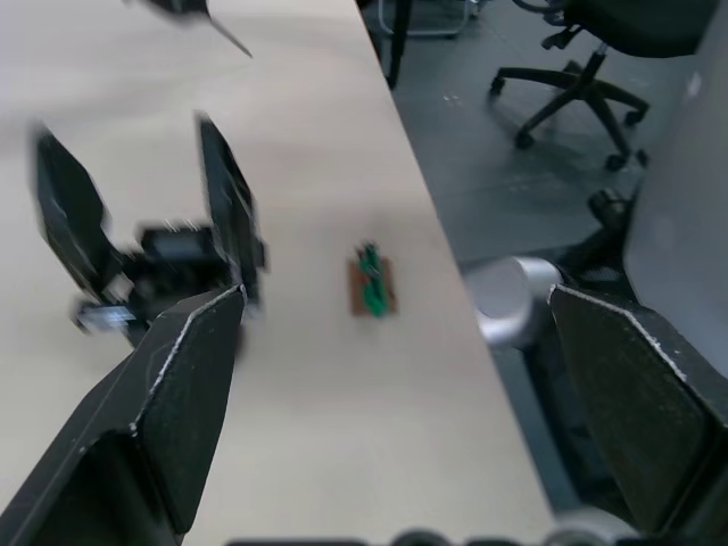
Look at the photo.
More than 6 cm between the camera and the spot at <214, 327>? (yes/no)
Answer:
Yes
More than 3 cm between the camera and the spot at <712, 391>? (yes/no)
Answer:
Yes
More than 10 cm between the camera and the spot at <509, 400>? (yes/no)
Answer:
Yes
